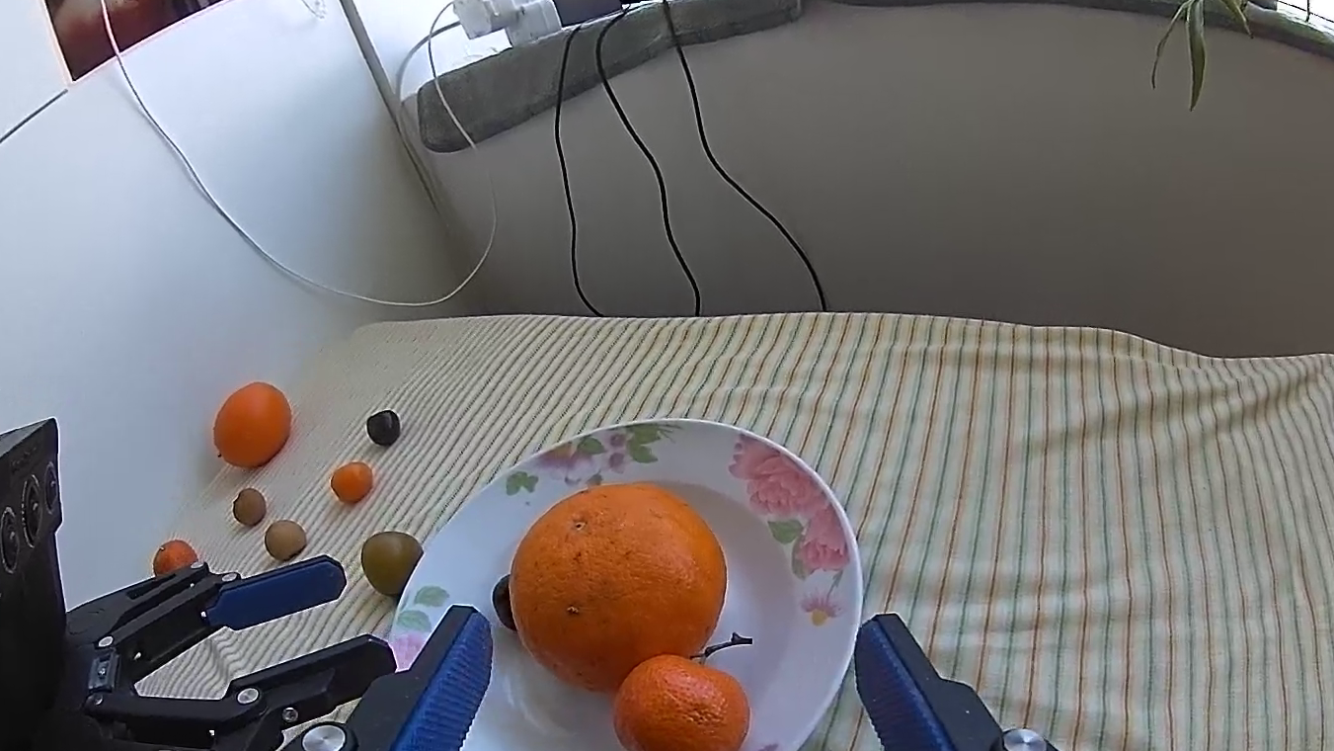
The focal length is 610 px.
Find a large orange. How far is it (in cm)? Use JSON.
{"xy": [617, 575], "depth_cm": 17.3}
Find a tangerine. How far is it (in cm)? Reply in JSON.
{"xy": [683, 717], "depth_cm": 14.6}
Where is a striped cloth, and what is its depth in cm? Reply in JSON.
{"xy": [1149, 547], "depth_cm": 18.1}
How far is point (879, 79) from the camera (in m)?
0.35
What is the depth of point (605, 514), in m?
0.19
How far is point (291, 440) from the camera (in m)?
0.44
